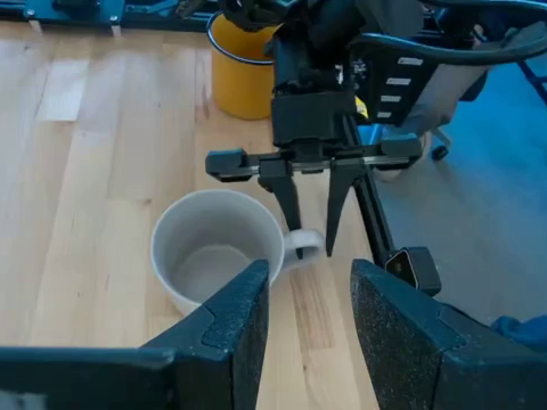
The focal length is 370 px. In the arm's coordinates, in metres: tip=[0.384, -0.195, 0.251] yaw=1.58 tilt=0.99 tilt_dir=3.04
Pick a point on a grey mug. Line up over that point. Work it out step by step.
Grey mug: pixel (211, 251)
Going straight down, the gripper lands at: (236, 405)
Offset right in the image: about -0.036 m
Offset up in the image: about 0.136 m
Image right, in the arm's axes = (cos(yaw), sin(yaw)) = (cos(1.58), sin(1.58)) = (-0.009, 1.000)
Image up, in the arm's axes = (-sin(yaw), cos(yaw)) = (-1.000, -0.009)
Move = offset right * image right + offset up * image up = -0.036 * (-0.009, 1.000) + 0.136 * (-1.000, -0.009) = (-0.136, -0.037) m
Goal = tip + move = (0.384, -0.195) + (-0.136, -0.037) = (0.248, -0.232) m
Distance to move = sqrt((-0.136)^2 + (-0.037)^2) = 0.141 m
Lined up already (within 0.02 m)? 0.141 >= 0.02, so no
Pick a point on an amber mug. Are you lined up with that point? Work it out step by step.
Amber mug: pixel (246, 75)
Going straight down, the gripper lands at: (236, 405)
Offset right in the image: about -0.017 m (measured parallel to the ground, though from here the point appears right of the landing spot)
Offset up in the image: about 0.332 m
Image right, in the arm's axes = (cos(yaw), sin(yaw)) = (cos(1.58), sin(1.58)) = (-0.009, 1.000)
Image up, in the arm's axes = (-sin(yaw), cos(yaw)) = (-1.000, -0.009)
Move = offset right * image right + offset up * image up = -0.017 * (-0.009, 1.000) + 0.332 * (-1.000, -0.009) = (-0.332, -0.020) m
Goal = tip + move = (0.384, -0.195) + (-0.332, -0.020) = (0.052, -0.215) m
Distance to move = sqrt((-0.332)^2 + (-0.020)^2) = 0.333 m
Lined up (within 0.02 m)? 0.333 >= 0.02, so no
